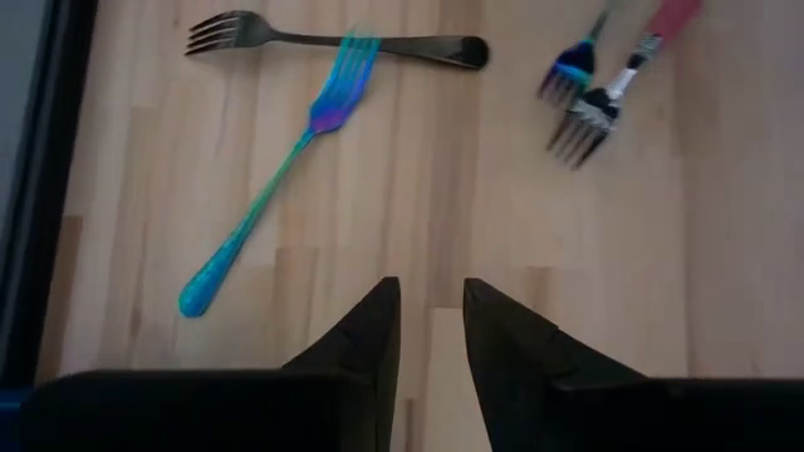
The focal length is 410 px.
Along the approach direction, how far is the teal fork @ (239, 237) past the fingertips? Roughly is fine. Answer: Estimated 14 cm.
Does reaching the teal fork @ (239, 237) mean moving the hand left or right? Answer: The answer is left.
